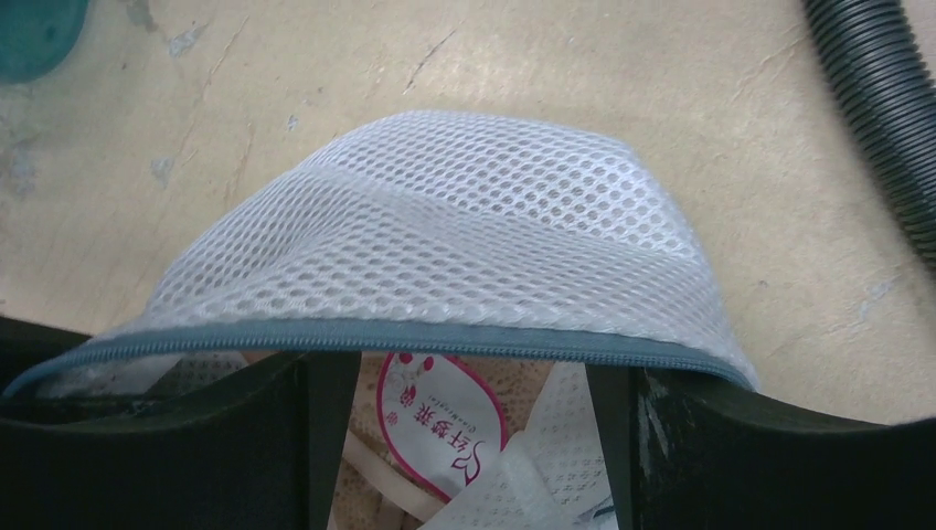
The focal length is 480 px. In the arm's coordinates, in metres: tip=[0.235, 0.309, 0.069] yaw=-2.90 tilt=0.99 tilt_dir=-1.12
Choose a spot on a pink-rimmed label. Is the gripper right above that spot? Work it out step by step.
Pink-rimmed label: at (442, 424)
Where the gripper would land: (471, 321)
Error right in the picture ≈ -0.027 m
Error up in the picture ≈ -0.045 m
Picture right, in the arm's axes = (cos(yaw), sin(yaw)) = (cos(-2.90), sin(-2.90)) = (-0.971, -0.239)
Picture up, in the arm's axes = (-sin(yaw), cos(yaw)) = (0.239, -0.971)
Move = error right × picture right + error up × picture up = -0.027 × (-0.971, -0.239) + (-0.045) × (0.239, -0.971) = (0.015, 0.050) m
Target = tip + move = (0.235, 0.309) + (0.015, 0.050) = (0.250, 0.359) m
Distance to move = √(0.015² + 0.050²) = 0.052 m
Lined up (within 0.02 m)? 0.052 ≥ 0.02, so no
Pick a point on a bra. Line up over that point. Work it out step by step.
Bra: at (365, 469)
Where the gripper would land: (471, 321)
Error right in the picture ≈ -0.063 m
Error up in the picture ≈ -0.068 m
Picture right, in the arm's axes = (cos(yaw), sin(yaw)) = (cos(-2.90), sin(-2.90)) = (-0.971, -0.239)
Picture up, in the arm's axes = (-sin(yaw), cos(yaw)) = (0.239, -0.971)
Move = error right × picture right + error up × picture up = -0.063 × (-0.971, -0.239) + (-0.068) × (0.239, -0.971) = (0.045, 0.081) m
Target = tip + move = (0.235, 0.309) + (0.045, 0.081) = (0.280, 0.390) m
Distance to move = √(0.045² + 0.081²) = 0.093 m
Already lined up (within 0.02 m)? 0.093 ≥ 0.02, so no
